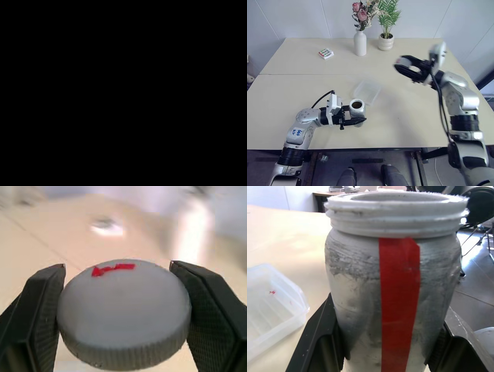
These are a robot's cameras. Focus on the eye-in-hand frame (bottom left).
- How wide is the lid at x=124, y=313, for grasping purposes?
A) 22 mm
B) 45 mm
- B
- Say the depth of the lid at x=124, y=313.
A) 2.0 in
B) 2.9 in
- B
